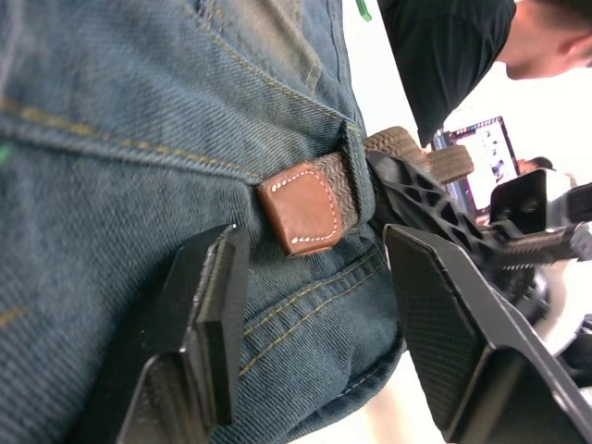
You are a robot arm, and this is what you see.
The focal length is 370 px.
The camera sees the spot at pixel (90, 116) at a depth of 2.7 in.
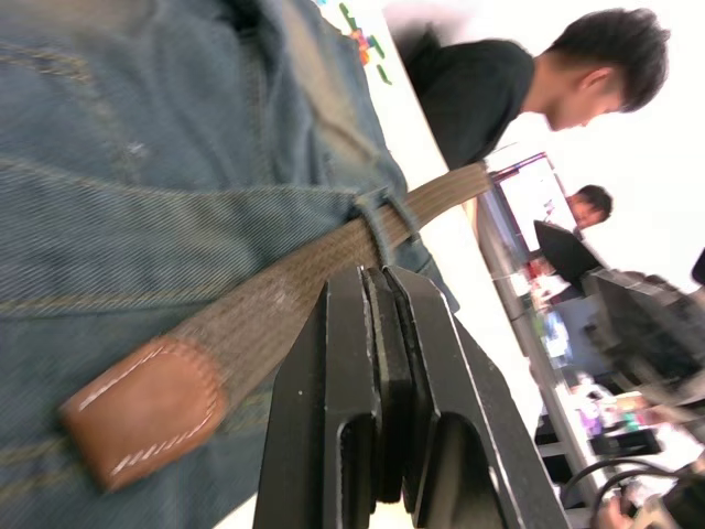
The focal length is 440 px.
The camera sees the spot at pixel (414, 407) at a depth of 2.4 in.
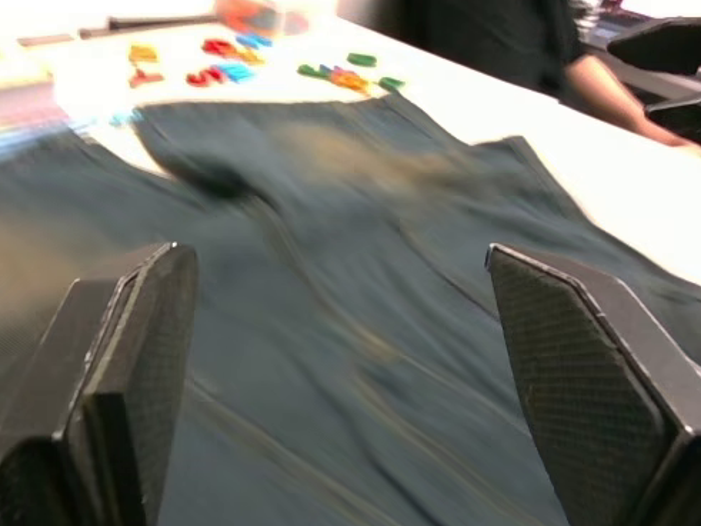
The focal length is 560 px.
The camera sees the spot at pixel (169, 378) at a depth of 3.0 in.
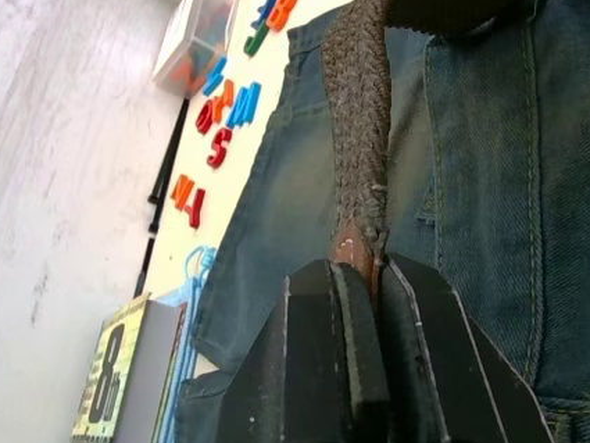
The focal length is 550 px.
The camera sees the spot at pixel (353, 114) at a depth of 4.7 in.
